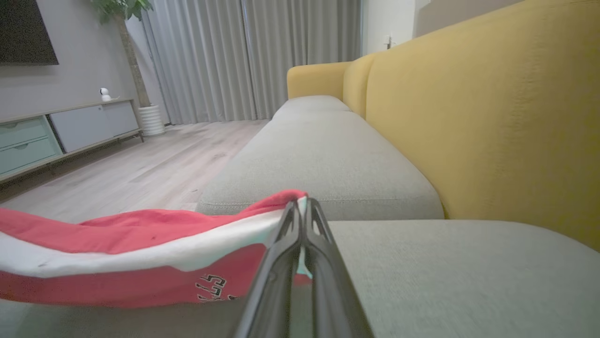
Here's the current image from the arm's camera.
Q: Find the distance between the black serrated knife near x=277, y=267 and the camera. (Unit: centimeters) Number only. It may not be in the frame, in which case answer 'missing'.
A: missing
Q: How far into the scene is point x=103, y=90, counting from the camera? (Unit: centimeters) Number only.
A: 235
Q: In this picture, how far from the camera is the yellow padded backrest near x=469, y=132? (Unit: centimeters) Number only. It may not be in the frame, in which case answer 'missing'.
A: 43
